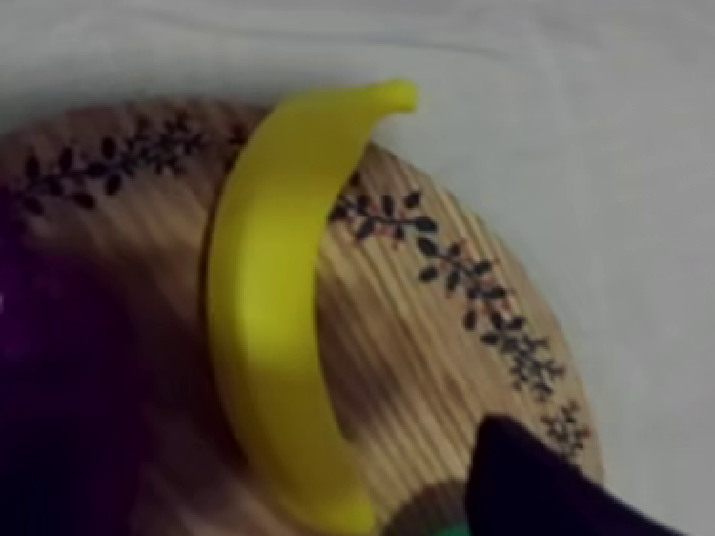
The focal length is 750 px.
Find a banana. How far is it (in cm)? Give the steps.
Pixel: (307, 144)
Edges: (280, 502), (320, 90)
Size in the image = sqrt((320 - 280)**2 + (502 - 90)**2) = 414 px
True size ~ 12.7 cm
Distance = focal length * true size / size in the image = 750 * 12.7 / 414 = 23.0 cm
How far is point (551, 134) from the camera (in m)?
0.276
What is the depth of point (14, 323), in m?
0.173
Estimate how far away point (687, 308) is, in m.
0.294
